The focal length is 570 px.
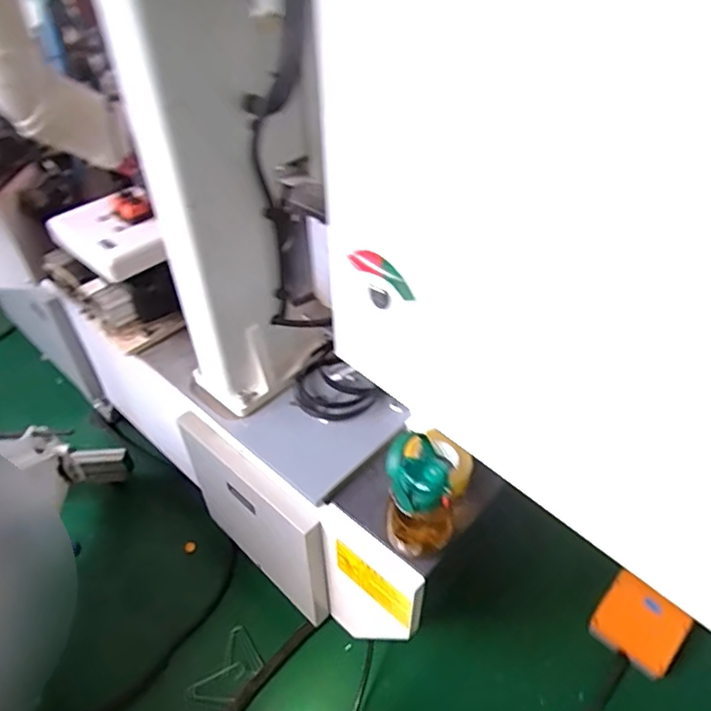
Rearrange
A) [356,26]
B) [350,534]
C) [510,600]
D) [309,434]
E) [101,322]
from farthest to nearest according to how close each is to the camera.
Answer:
[510,600], [101,322], [309,434], [350,534], [356,26]

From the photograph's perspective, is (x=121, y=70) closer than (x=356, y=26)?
No

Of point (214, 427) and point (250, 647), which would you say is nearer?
point (214, 427)

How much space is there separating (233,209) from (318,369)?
421 mm

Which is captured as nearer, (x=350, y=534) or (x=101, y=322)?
(x=350, y=534)

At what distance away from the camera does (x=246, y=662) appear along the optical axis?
1445 mm

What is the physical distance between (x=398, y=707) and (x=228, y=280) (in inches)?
42.67

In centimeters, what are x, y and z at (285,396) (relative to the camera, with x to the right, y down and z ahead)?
(-15.2, 9.0, 123.3)

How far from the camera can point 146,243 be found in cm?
124.7

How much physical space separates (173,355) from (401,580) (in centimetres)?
75.9

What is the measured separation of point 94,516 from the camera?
1747 millimetres

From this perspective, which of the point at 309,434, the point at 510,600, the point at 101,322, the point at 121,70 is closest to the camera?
the point at 121,70

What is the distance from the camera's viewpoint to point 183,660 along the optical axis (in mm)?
1448

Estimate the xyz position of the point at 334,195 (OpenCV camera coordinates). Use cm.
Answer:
(-1.7, -12.8, 45.5)

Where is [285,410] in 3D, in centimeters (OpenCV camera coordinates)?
(-15.2, 12.0, 123.1)

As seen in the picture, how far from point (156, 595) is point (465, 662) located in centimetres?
84.9

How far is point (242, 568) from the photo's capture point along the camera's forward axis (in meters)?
1.562

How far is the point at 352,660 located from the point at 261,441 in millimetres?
635

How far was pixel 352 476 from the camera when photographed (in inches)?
43.95

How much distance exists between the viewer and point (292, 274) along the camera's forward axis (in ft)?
5.061

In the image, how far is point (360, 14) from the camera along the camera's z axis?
1.261ft

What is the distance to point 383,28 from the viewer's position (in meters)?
0.406

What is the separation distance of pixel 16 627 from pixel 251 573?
644 millimetres
